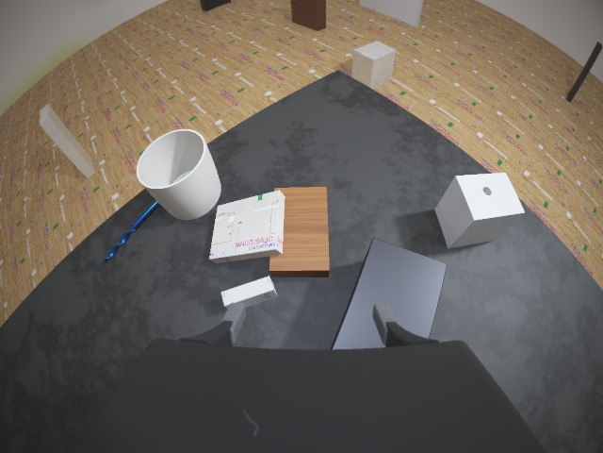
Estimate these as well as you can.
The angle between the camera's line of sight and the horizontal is 62°.
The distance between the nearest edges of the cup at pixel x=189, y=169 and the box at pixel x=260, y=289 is 11.4 centimeters.
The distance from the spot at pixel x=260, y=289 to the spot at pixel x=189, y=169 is 21.6 centimeters.
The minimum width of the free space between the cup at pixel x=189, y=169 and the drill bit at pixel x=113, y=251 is 0.8 centimeters.
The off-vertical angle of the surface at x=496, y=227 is 0°.
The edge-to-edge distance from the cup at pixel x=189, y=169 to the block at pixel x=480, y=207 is 27.8 centimeters.
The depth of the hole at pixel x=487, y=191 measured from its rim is 0.9 centimeters.
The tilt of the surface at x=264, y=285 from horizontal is 0°.
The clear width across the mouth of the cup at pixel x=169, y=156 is 8.6 centimeters.
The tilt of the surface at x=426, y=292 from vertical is 90°.
